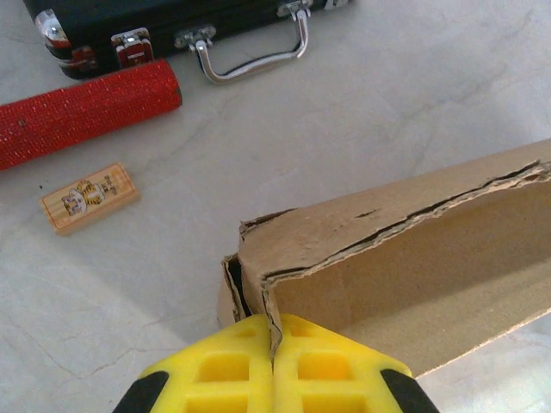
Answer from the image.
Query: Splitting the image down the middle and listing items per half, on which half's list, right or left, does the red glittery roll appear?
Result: left
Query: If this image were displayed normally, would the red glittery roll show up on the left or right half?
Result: left
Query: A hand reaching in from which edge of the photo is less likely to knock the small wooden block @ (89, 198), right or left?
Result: right
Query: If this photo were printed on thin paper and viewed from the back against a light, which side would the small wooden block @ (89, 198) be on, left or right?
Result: right
